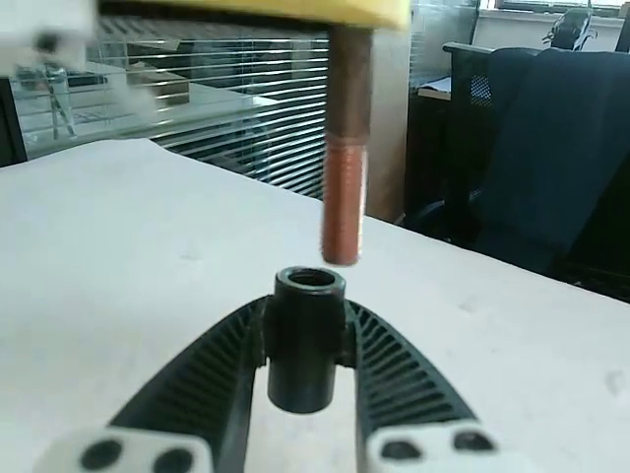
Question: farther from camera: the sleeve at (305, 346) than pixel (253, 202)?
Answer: no

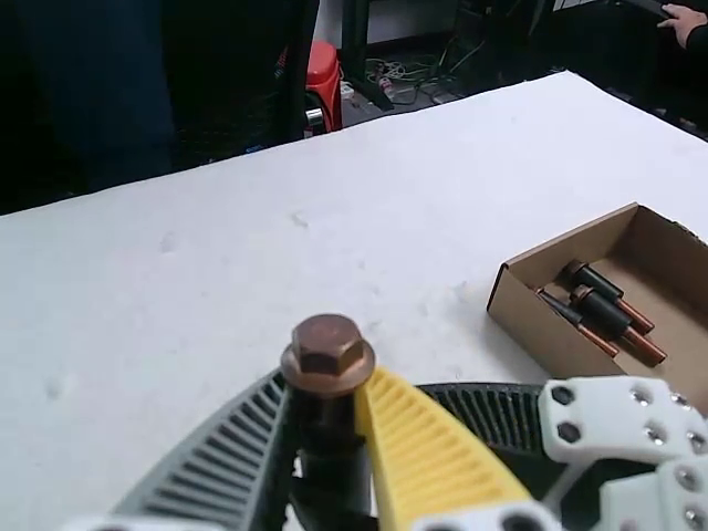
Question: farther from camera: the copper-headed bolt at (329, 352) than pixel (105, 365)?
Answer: no

